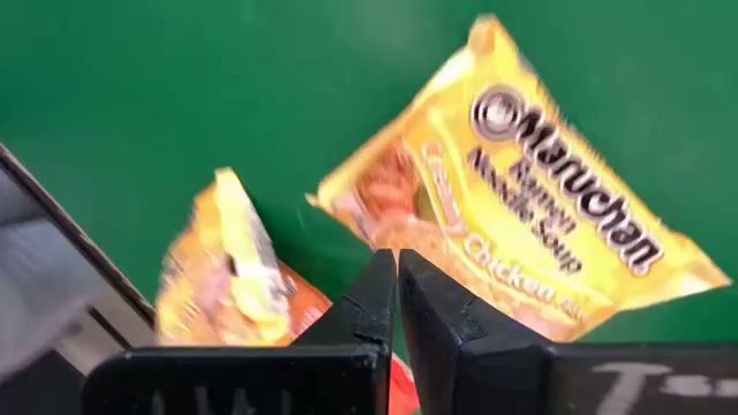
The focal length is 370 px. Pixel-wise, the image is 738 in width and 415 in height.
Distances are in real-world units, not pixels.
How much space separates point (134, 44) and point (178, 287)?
0.145 metres

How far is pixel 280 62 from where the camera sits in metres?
0.198

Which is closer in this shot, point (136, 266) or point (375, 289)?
point (375, 289)

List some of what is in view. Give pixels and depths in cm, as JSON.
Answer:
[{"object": "yellow chicken packet", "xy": [542, 254], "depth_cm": 16.3}, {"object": "green worktop", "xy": [173, 93], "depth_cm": 22.3}]

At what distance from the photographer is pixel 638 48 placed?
15.4 cm

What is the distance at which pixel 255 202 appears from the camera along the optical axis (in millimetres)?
238

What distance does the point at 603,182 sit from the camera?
0.497 feet

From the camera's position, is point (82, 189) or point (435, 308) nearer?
point (435, 308)

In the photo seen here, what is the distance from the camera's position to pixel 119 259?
297mm

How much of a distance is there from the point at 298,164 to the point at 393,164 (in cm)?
6.8

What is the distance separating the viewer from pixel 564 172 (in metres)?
0.154

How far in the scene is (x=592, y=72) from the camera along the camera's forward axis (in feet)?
0.531

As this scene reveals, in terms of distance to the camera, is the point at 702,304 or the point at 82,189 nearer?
the point at 702,304

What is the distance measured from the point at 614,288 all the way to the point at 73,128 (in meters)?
0.335

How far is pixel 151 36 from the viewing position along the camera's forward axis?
21.2cm

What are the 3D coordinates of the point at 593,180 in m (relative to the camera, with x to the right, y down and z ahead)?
(0.092, -0.010, 0.152)

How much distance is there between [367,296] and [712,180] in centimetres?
18.1

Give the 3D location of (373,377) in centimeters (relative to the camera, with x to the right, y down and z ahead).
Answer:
(0.1, 1.6, 3.6)
